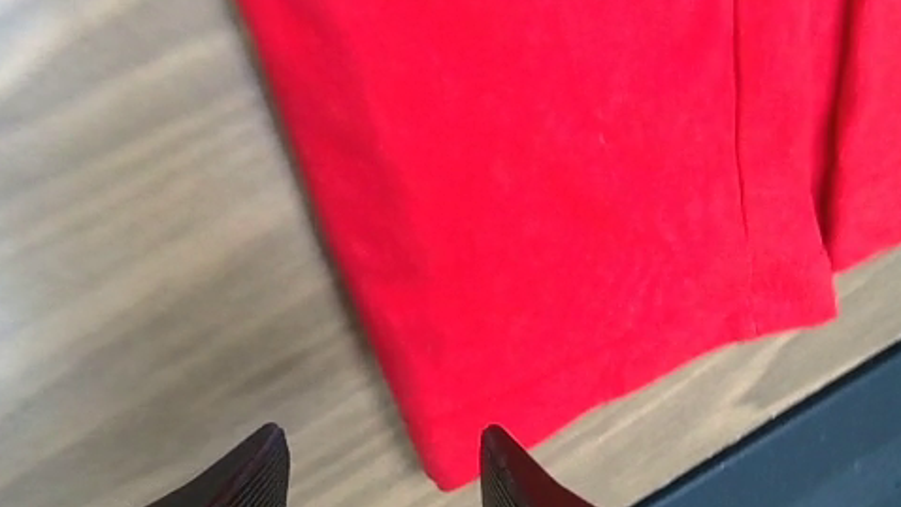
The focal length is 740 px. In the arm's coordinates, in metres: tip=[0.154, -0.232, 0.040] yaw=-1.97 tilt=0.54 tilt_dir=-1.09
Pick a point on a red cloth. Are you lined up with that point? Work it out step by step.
Red cloth: pixel (600, 125)
Going straight down, the gripper lands at: (338, 372)
Gap right in the picture ≈ 0.059 m
Gap up in the picture ≈ 0.054 m
Picture right, in the arm's axes = (cos(yaw), sin(yaw)) = (cos(-1.97), sin(-1.97)) = (-0.389, -0.921)
Picture up, in the arm's axes = (-sin(yaw), cos(yaw)) = (0.921, -0.389)
Move = gap right · picture right + gap up · picture up = 0.059 · (-0.389, -0.921) + 0.054 · (0.921, -0.389) = (0.027, -0.075) m
New position = tip + move = (0.154, -0.232) + (0.027, -0.075) = (0.181, -0.307) m
Length of the move = √(0.027² + (-0.075)²) = 0.080 m
Lined up (within 0.02 m)? 0.080 ≥ 0.02, so no
